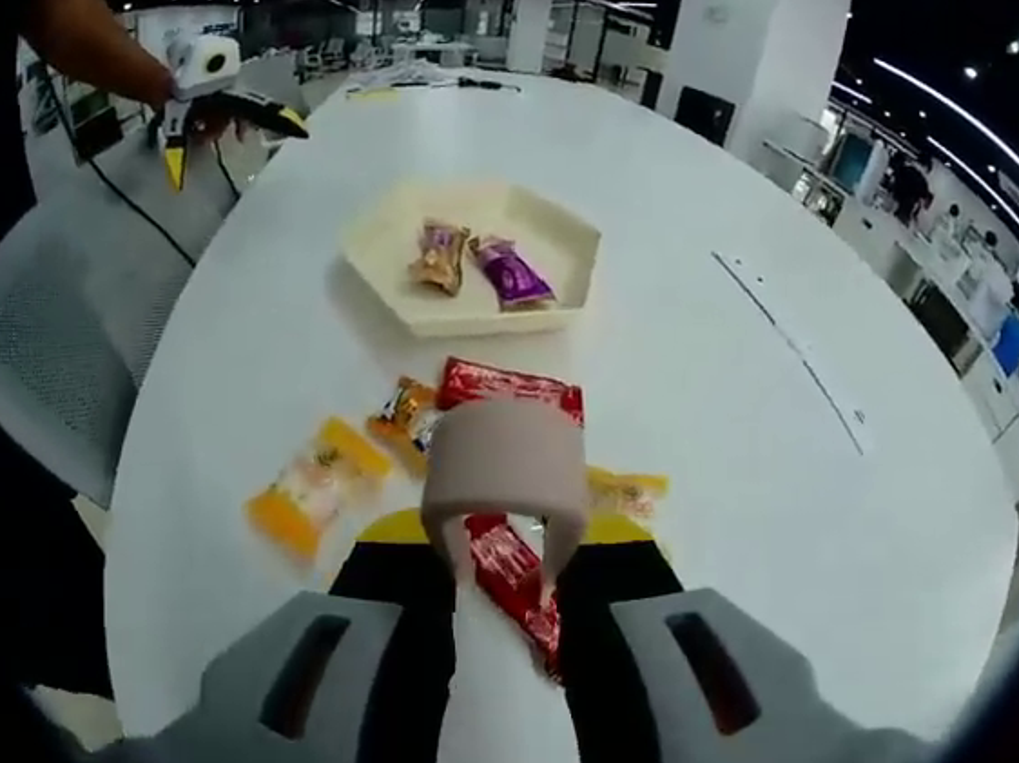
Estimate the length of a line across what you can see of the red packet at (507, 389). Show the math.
True size ~ 8.4 cm
Endpoints: (443, 382), (581, 398)
Apparent size = sqrt((581 - 443)**2 + (398 - 382)**2) = 139 px
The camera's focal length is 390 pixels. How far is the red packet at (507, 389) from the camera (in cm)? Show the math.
Depth = focal length * true size / apparent size = 390 * 8.4 / 139 = 23.6 cm
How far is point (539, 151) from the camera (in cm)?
58.5
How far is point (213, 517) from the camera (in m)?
0.147
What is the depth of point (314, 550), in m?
0.149
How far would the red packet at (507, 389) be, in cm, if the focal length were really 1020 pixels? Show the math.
Depth = focal length * true size / apparent size = 1020 * 8.4 / 139 = 61.6 cm
